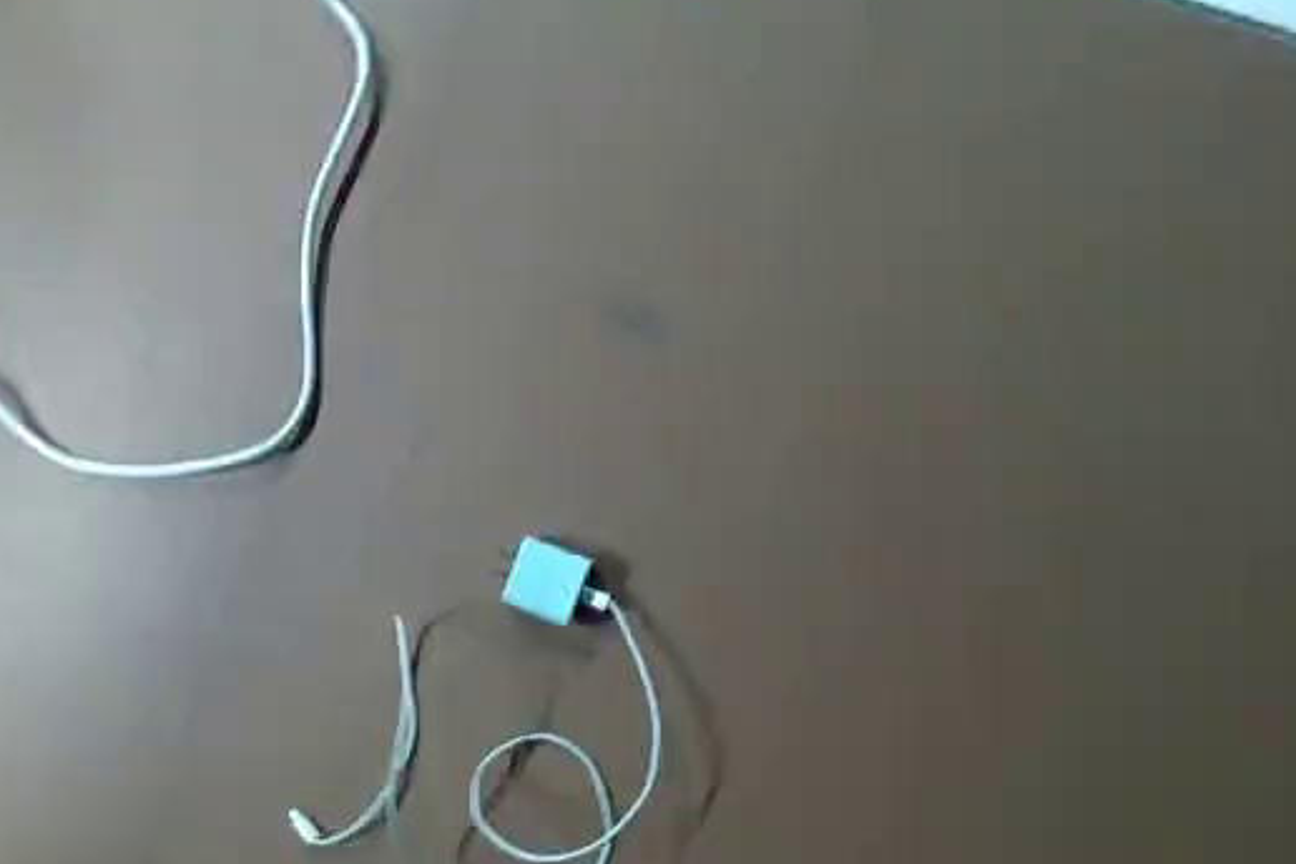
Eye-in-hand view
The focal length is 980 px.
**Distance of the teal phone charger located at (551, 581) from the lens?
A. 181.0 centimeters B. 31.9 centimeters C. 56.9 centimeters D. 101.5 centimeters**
C

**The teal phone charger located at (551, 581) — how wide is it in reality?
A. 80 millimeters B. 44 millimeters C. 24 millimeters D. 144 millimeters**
B

